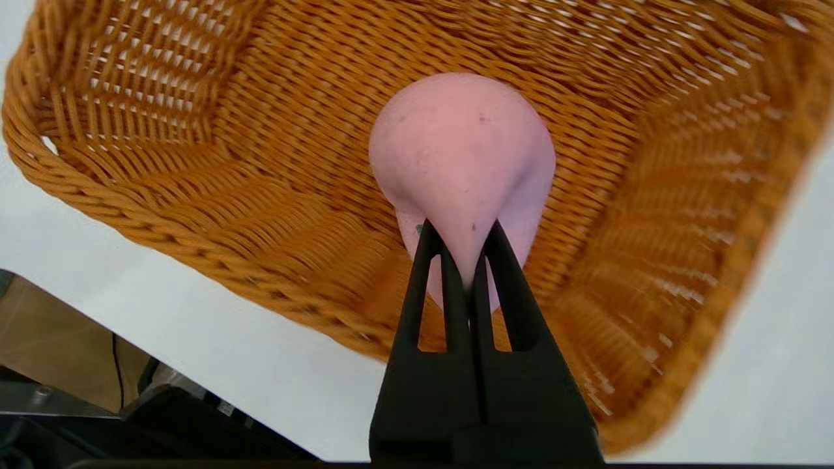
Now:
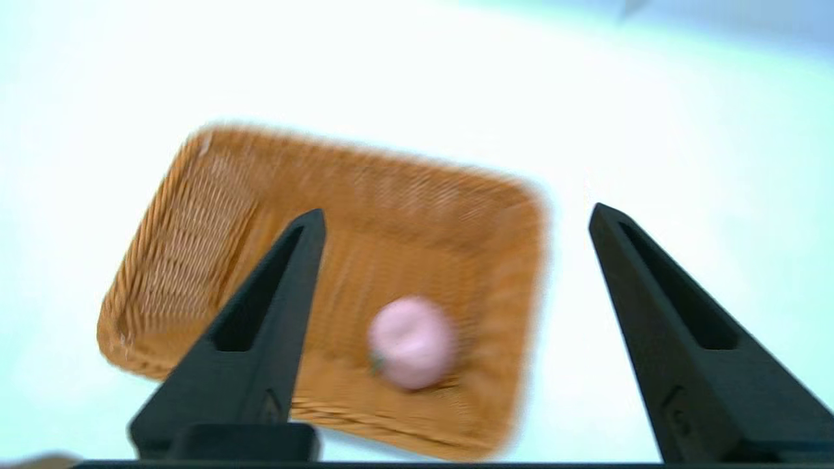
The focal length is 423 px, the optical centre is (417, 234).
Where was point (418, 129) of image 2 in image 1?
out of view
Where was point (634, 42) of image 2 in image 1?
out of view
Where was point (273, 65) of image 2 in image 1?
out of view
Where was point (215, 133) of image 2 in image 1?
out of view
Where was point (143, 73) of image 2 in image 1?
out of view
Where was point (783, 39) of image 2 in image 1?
out of view
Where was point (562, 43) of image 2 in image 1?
out of view
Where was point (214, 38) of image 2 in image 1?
out of view
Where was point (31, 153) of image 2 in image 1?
out of view
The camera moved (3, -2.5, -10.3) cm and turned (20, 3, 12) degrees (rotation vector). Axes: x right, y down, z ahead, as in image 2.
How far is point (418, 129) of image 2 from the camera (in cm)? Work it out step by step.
Match in image 1: out of view, so can't triangulate
Depth by eye ~ 45.4 cm
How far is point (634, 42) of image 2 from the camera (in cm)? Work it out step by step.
Match in image 1: out of view, so can't triangulate
Depth by eye ~ 48.1 cm
